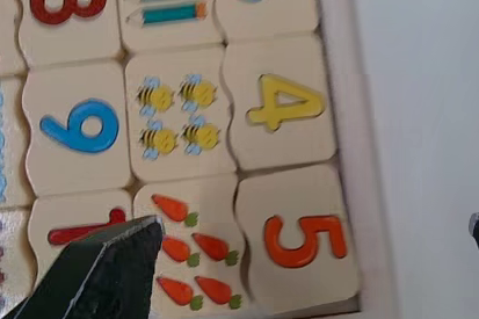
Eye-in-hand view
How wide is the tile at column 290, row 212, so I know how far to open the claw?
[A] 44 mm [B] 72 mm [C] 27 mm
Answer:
C
